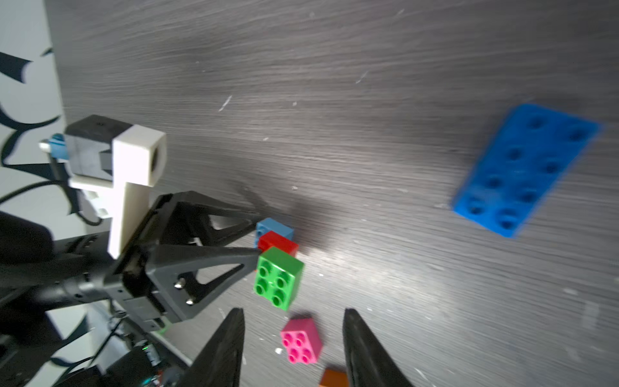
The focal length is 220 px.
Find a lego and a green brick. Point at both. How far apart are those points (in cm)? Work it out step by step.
Lego: at (542, 137), depth ≈ 11.0 cm
Green brick: at (280, 268), depth ≈ 16.0 cm
Offset in the image plane ≈ 15.8 cm
Depth offset = 16.0 − 11.0 = 5.0 cm
Straight-line distance = √(offset in the image plane² + depth offset²) = √(15.8² + 5.0²) = 16.6 cm
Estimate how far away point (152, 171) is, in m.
0.146
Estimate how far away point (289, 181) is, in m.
0.210
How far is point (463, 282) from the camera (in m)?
0.155
